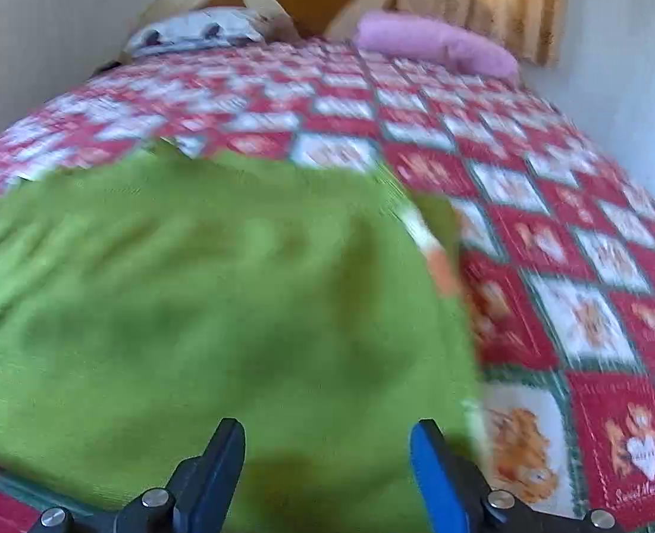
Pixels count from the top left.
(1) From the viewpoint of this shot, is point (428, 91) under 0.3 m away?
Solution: no
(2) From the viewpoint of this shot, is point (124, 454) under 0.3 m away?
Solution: yes
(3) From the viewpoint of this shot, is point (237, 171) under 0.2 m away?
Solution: no
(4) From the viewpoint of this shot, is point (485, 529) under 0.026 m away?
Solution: no
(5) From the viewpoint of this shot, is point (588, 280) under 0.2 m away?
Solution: no
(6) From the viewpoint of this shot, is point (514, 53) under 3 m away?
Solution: yes
